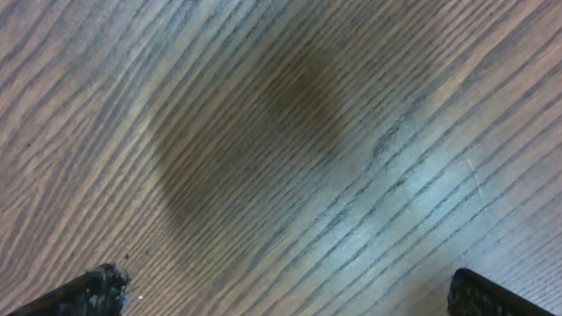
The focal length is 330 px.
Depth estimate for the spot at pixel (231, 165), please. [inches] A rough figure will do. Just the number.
6
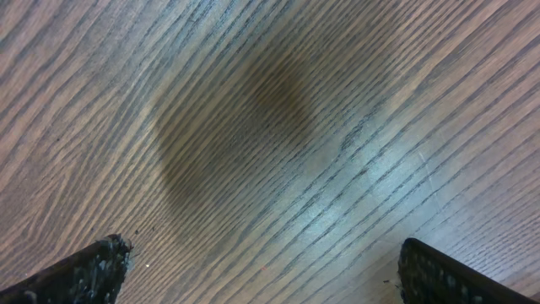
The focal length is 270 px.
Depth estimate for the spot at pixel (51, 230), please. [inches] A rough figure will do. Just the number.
6
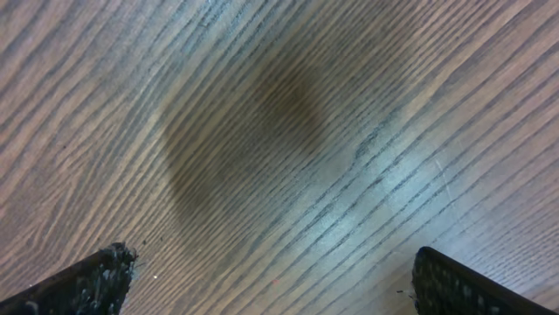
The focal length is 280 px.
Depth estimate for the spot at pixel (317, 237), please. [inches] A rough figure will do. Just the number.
6
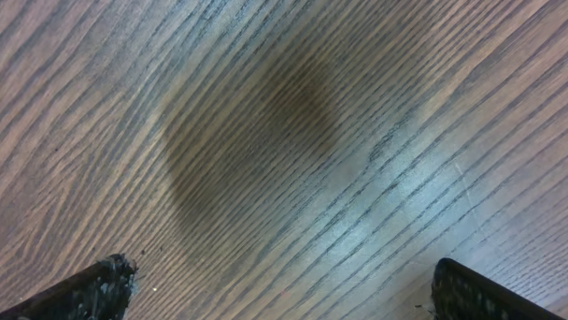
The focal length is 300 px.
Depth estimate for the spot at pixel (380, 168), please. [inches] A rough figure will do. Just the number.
6
